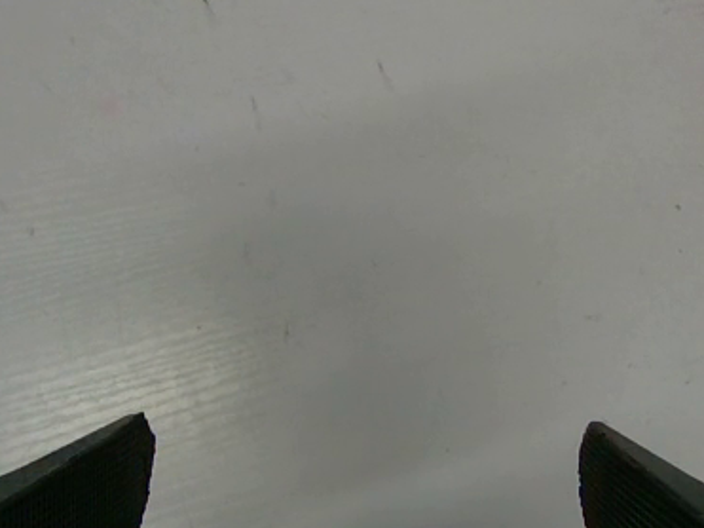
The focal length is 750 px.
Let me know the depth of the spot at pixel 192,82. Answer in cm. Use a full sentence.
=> The estimated depth of the spot at pixel 192,82 from the camera is 35.1 centimetres.
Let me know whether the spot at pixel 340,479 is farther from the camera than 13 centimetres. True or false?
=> true
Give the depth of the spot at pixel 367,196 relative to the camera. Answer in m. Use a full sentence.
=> The spot at pixel 367,196 lies at roughly 0.348 metres from the camera.
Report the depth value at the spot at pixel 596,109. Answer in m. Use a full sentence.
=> Seen from the camera, the spot at pixel 596,109 lies at a depth of 0.379 metres.
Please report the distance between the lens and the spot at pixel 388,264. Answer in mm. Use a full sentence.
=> From the lens, the spot at pixel 388,264 is about 341 millimetres away.
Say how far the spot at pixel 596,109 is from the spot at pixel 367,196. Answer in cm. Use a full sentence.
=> The estimated distance from the spot at pixel 367,196 to the spot at pixel 596,109 is 12.9 centimetres.
